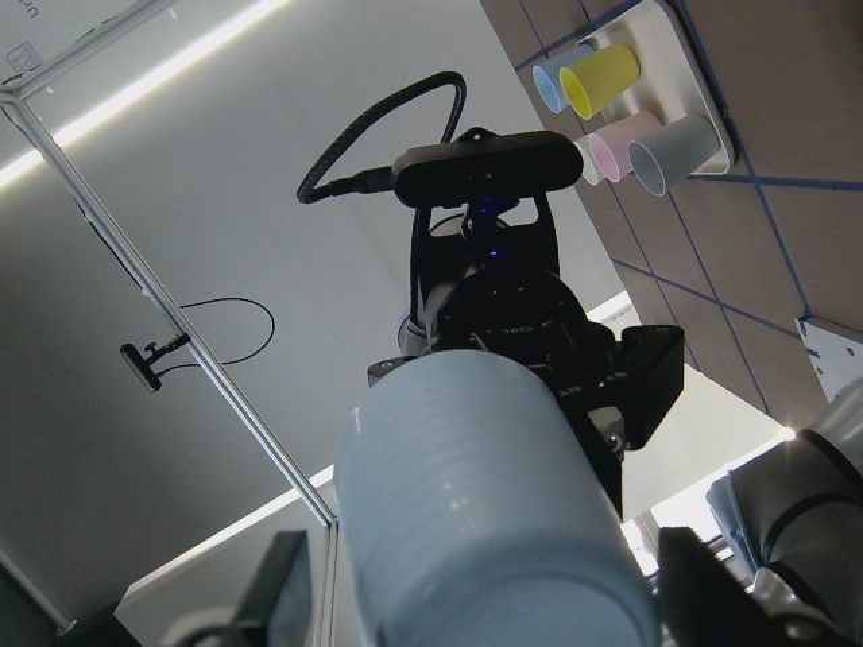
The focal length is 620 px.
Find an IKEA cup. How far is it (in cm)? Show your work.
Location: (664, 155)
Opposite edges: (663, 127), (686, 175)
Apparent span = sqrt((686 - 663)^2 + (175 - 127)^2) = 53 px
Actual span: about 6.2 cm
Depth = focal length * actual span / apparent span = 620 * 6.2 / 53 = 72.5 cm
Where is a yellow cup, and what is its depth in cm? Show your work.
Location: (595, 80)
Opposite edges: (591, 56), (612, 99)
Apparent span = sqrt((612 - 591)^2 + (99 - 56)^2) = 48 px
Actual span: about 6.3 cm
Depth = focal length * actual span / apparent span = 620 * 6.3 / 48 = 81.4 cm
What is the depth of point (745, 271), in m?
0.871
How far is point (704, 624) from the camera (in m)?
0.122
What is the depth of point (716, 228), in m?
0.877
